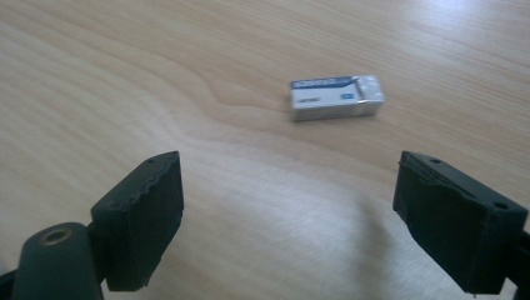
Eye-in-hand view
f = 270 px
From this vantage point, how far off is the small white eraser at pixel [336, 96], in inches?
It's about 5 inches away.
